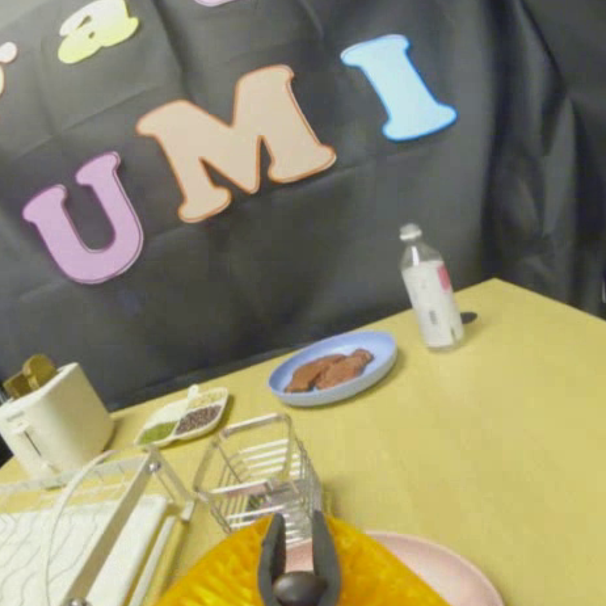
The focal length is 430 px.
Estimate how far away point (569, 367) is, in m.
0.43
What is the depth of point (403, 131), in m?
0.81
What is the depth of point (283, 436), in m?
0.55
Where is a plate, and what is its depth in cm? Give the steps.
Pixel: (377, 343)
Endpoints: (273, 392), (396, 346)
Size in pixels = √((396 - 273)² + (392 - 346)²) = 131 px
Actual size ≈ 20.8 cm
Distance = focal length · actual size / size in pixels = 430 · 20.8 / 131 = 68.3 cm
